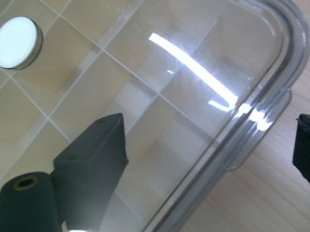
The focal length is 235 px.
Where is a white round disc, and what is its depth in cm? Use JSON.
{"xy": [15, 42], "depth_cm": 14.6}
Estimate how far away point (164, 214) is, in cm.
10.2
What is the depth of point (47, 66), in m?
0.205
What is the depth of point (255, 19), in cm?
12.6
